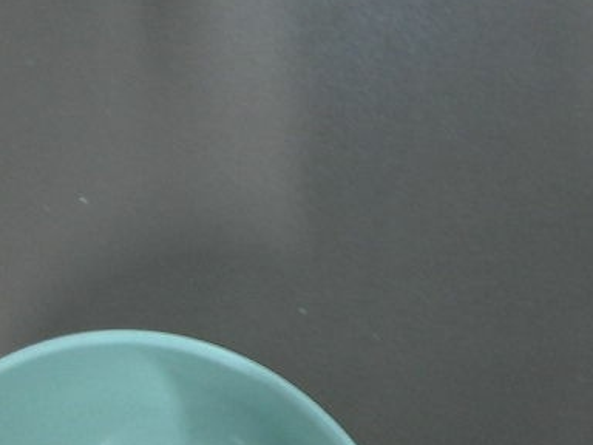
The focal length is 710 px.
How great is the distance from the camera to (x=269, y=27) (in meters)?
0.248

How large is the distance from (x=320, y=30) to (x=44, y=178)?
10.6 cm

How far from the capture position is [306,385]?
222 millimetres

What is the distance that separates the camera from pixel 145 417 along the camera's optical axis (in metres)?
0.210

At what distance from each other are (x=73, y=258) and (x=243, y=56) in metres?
0.088

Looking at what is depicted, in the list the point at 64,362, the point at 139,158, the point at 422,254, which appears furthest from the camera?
the point at 139,158

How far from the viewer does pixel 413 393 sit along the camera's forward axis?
0.711 feet

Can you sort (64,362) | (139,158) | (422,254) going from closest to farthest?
(64,362) < (422,254) < (139,158)

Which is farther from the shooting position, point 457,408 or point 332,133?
point 332,133

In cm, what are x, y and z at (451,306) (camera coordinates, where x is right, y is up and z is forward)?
(4.9, -2.6, 22.0)

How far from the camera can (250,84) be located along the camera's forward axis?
245mm

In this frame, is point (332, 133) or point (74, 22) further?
point (74, 22)

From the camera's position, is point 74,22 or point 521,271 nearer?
point 521,271

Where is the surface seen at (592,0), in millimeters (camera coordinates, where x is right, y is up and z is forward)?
(98, 74, 232)

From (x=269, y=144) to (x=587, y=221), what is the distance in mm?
106

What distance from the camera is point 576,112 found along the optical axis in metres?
0.226

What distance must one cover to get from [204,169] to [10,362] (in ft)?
0.278

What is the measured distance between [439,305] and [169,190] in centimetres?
9.6

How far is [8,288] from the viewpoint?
0.244 metres

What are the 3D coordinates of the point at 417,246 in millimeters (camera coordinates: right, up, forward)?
(39, -8, 225)

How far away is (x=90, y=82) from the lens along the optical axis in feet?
0.832

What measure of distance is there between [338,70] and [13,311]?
0.438 feet

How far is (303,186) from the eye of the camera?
0.771 ft
